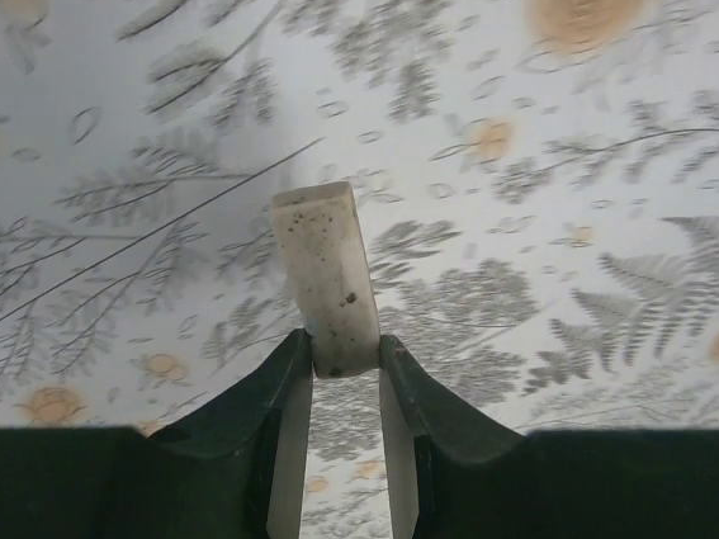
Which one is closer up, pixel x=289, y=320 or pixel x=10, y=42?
Pixel x=10, y=42
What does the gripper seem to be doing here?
Picking up or placing a small block
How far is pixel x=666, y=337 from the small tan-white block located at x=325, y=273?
Around 225 mm
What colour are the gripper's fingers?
The gripper's fingers are black.
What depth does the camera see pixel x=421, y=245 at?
Around 187 mm
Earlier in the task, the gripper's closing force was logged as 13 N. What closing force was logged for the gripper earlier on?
The logged closing force was 13 N.
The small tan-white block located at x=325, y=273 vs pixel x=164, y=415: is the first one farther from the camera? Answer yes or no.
No
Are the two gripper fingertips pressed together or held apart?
The fingertips are held apart, with a gap between them.
